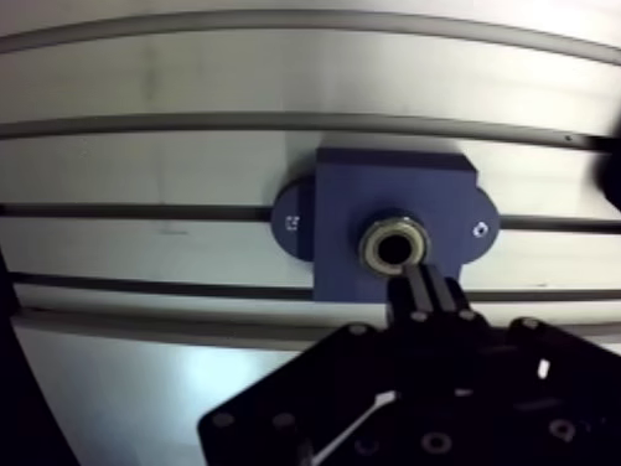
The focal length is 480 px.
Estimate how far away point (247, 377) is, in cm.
28.5
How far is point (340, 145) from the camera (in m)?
0.229
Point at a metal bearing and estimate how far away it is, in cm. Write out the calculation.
Location: (396, 238)
Edge pixels: (363, 262), (423, 227)
Size in pixels = √((423 − 363)² + (262 − 227)²) = 69 px
Real size ≈ 3.2 cm
Distance from the camera = focal length × real size ÷ size in pixels = 480 × 3.2 ÷ 69 = 22.3 cm
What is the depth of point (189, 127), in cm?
22.7
